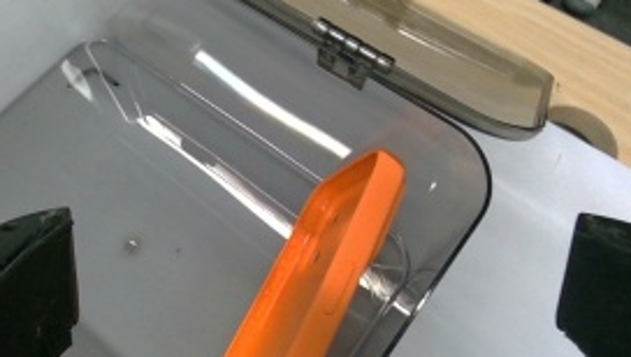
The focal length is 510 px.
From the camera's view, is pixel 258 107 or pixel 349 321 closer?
pixel 349 321

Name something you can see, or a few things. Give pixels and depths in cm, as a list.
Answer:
- orange case [321, 293]: 15.9 cm

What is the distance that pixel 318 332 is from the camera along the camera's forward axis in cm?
15.4

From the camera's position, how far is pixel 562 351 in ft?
0.76

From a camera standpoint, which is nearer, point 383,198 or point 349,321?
point 383,198

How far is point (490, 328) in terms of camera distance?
233 millimetres

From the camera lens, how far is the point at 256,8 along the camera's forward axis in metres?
0.18

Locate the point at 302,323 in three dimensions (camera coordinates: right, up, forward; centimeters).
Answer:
(-0.4, -4.5, 15.5)

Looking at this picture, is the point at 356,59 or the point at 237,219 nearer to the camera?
the point at 356,59

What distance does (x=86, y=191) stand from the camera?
9.66 inches

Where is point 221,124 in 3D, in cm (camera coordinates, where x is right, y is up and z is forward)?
(-5.1, 2.9, 26.7)

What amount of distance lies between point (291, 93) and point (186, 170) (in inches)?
2.81

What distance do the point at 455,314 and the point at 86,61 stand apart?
0.24m

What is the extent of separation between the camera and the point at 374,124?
0.898 ft

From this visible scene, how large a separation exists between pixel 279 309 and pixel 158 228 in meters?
0.07

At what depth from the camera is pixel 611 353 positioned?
0.08 meters

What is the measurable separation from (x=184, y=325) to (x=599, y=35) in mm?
308

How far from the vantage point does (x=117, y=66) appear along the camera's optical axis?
10.97 inches
